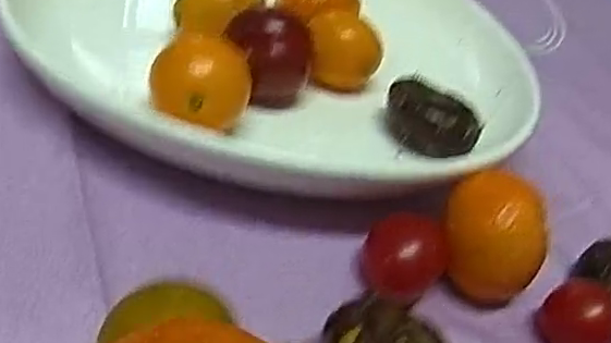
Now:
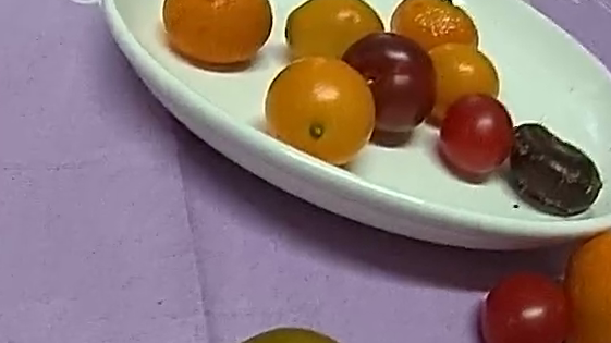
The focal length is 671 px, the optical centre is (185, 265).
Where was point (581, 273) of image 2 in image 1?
[455, 211]
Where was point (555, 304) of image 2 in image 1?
[431, 241]
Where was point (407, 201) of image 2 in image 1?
[284, 159]
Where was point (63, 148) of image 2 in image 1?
out of view
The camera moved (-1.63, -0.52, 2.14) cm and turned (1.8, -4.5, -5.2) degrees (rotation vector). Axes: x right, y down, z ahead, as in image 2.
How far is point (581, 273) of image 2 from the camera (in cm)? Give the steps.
In image 1: (455, 211)
Lens distortion: too large to triangulate
Depth by eye ≈ 18.5 cm
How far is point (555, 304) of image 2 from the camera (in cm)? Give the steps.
In image 1: (431, 241)
Lens distortion: too large to triangulate
Depth by eye ≈ 18.3 cm
